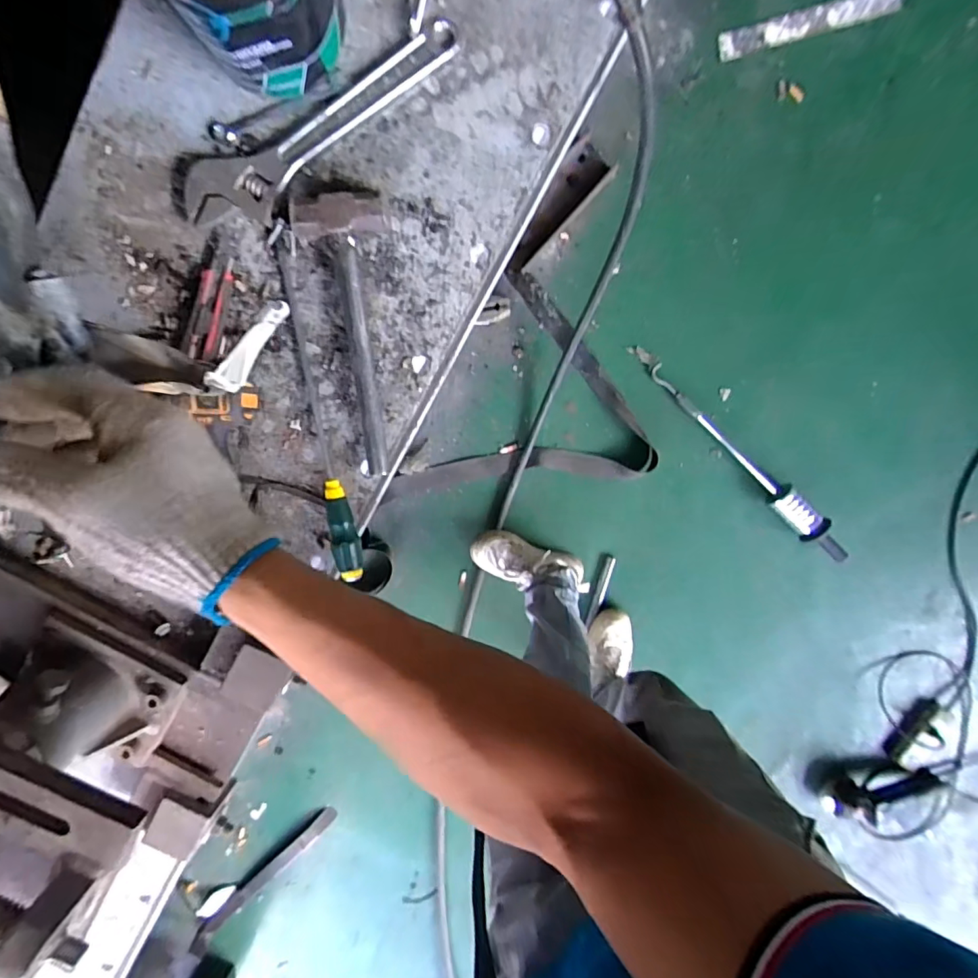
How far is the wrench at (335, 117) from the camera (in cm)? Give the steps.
Edges: (175, 209), (458, 48)
True span across the line of sight ≈ 36.4 cm
Apparent span = √((458 − 175)² + (209 − 48)²) = 326 px
Focal length ≈ 500 px
Distance from the camera = focal length × true span ÷ apparent span = 500 × 36.4 ÷ 326 = 55.8 cm
